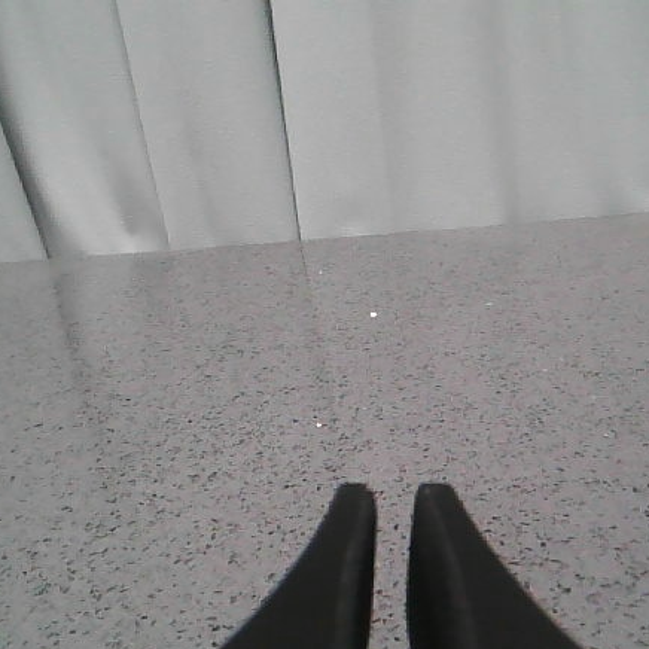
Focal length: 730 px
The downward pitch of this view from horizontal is 21°.
